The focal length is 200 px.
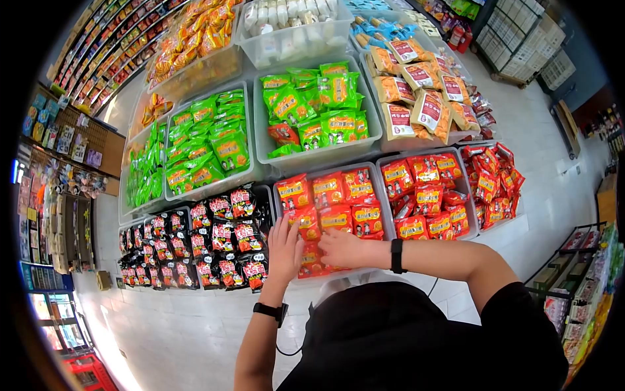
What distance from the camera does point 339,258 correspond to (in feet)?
1.39

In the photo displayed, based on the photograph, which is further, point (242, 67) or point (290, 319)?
point (290, 319)

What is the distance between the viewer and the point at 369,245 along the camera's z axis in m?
0.39

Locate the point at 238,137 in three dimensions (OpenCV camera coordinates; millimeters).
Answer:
(-176, -136, 441)

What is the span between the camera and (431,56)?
423 mm

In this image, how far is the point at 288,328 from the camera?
1177mm

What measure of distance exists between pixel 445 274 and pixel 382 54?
21.25 inches

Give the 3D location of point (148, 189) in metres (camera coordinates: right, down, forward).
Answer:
(-0.521, -0.019, 0.483)

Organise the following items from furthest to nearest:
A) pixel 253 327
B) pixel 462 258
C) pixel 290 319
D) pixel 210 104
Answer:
pixel 290 319 → pixel 210 104 → pixel 253 327 → pixel 462 258

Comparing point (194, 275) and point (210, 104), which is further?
point (194, 275)

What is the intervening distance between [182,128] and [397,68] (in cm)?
65.1

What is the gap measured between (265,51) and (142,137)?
59.5 cm

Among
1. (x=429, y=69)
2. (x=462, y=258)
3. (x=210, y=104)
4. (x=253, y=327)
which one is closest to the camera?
(x=462, y=258)

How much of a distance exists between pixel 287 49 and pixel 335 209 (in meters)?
0.46

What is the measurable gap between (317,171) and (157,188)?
19.49 inches

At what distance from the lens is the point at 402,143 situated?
548 mm

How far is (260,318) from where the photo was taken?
0.37 m

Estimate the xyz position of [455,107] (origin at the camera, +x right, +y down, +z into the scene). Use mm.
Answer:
(371, -234, 396)

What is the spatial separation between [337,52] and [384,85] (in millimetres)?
172

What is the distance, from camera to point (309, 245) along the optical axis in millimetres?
536

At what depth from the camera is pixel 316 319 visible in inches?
17.38

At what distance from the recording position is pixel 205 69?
41.9cm

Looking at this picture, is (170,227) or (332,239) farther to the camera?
(170,227)
